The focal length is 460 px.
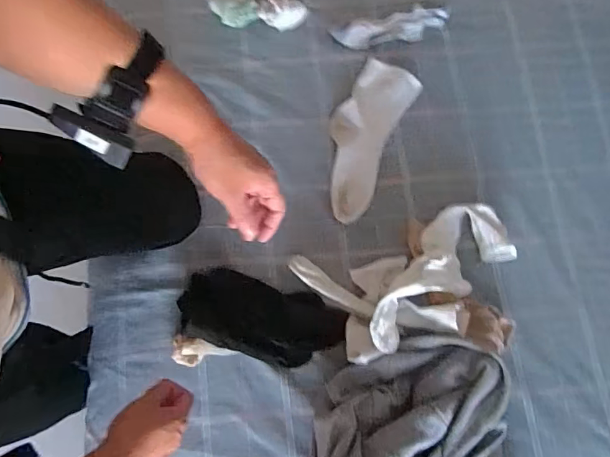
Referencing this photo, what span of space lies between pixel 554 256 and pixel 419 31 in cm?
45.6

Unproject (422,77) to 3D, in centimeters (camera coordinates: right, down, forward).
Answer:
(20.6, -26.5, 80.6)

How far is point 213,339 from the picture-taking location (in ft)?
2.22

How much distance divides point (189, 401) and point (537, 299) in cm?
54.7

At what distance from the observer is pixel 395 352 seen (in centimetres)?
65.6

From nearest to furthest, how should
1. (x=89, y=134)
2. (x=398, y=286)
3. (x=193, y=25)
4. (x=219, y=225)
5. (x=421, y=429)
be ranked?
(x=89, y=134) → (x=421, y=429) → (x=398, y=286) → (x=219, y=225) → (x=193, y=25)

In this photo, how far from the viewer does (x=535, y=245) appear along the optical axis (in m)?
0.74

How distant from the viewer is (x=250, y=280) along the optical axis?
71.9 centimetres

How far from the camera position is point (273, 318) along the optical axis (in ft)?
2.29

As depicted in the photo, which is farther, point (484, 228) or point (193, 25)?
point (193, 25)

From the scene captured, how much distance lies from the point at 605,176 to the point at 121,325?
84.4cm

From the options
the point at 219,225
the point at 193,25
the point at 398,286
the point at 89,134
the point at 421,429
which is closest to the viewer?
the point at 89,134

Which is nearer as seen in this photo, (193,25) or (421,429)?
(421,429)

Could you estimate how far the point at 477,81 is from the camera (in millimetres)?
830

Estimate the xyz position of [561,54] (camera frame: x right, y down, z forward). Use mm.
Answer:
(483, -326, 864)

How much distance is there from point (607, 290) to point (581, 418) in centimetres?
20.8

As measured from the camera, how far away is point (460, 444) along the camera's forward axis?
2.021ft

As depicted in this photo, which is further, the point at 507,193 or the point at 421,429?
the point at 507,193

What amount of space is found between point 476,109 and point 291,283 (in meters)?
0.45

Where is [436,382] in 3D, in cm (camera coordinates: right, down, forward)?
(18.6, 21.9, 63.7)

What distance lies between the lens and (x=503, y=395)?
619 millimetres

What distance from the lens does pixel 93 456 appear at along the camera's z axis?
43.2 centimetres

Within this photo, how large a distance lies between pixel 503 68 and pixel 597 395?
1.901 feet
